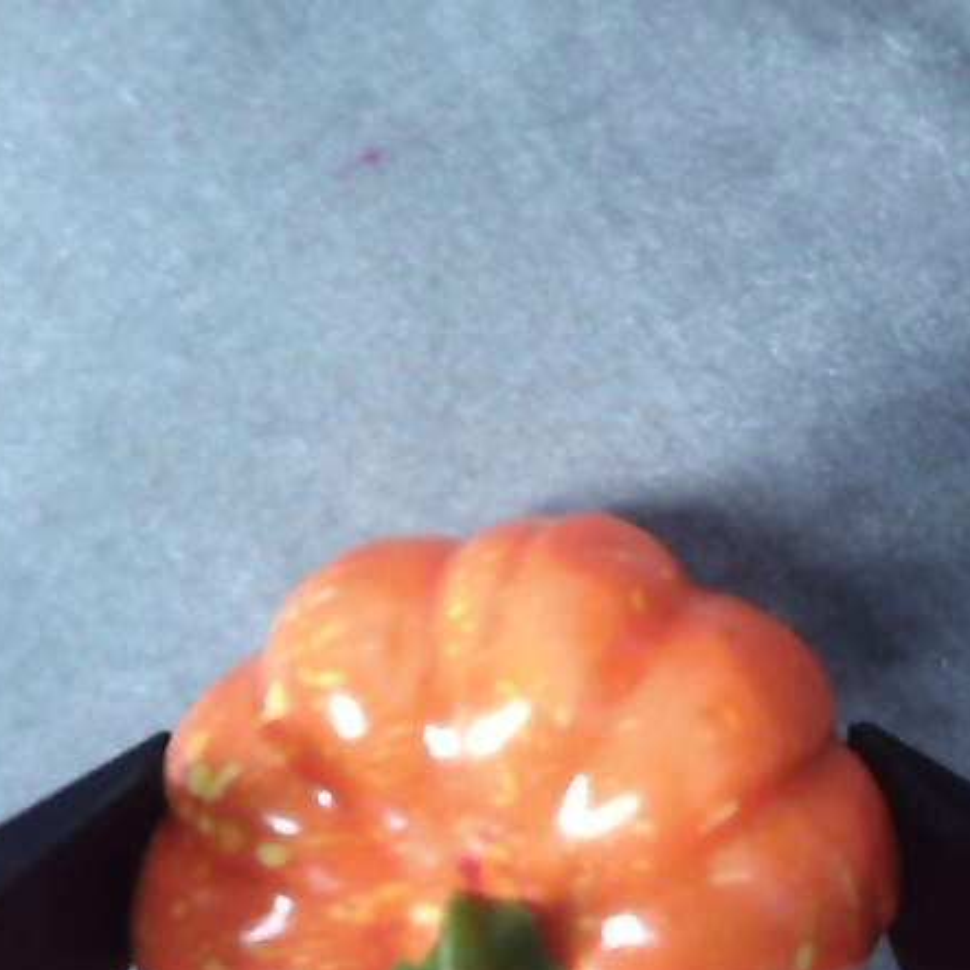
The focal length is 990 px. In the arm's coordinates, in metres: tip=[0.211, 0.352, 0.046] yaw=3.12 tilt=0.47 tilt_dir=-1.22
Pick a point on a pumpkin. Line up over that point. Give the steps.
Pumpkin: pixel (523, 795)
Where the gripper would land: (521, 761)
Error right in the image ≈ 0.007 m
Error up in the image ≈ 0.004 m
Image right, in the arm's axes = (cos(yaw), sin(yaw)) = (cos(3.12), sin(3.12)) = (-1.000, 0.022)
Image up, in the arm's axes = (-sin(yaw), cos(yaw)) = (-0.022, -1.000)
Move = error right × image right + error up × image up = 0.007 × (-1.000, 0.022) + 0.004 × (-0.022, -1.000) = (-0.007, -0.004) m
Goal = tip + move = (0.211, 0.352) + (-0.007, -0.004) = (0.204, 0.348) m
Length of the move = √((-0.007)² + (-0.004)²) = 0.008 m
Lined up before the move (within 0.02 m)? 0.008 < 0.02, so yes
